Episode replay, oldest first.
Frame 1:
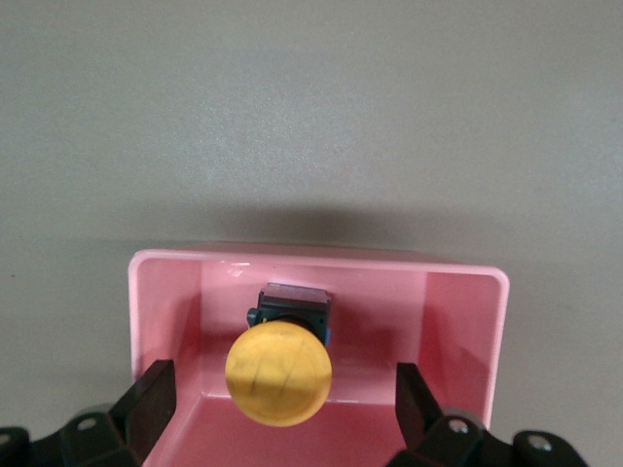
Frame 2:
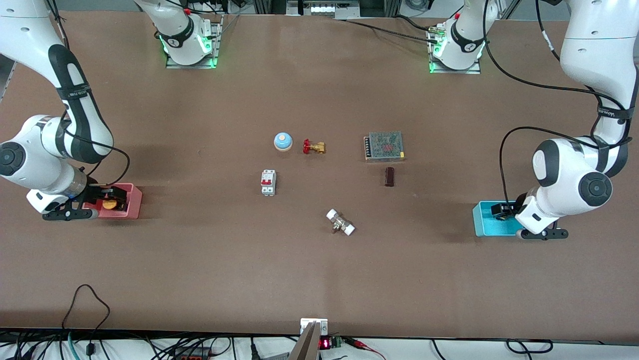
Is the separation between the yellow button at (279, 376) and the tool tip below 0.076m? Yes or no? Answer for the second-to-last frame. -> Yes.
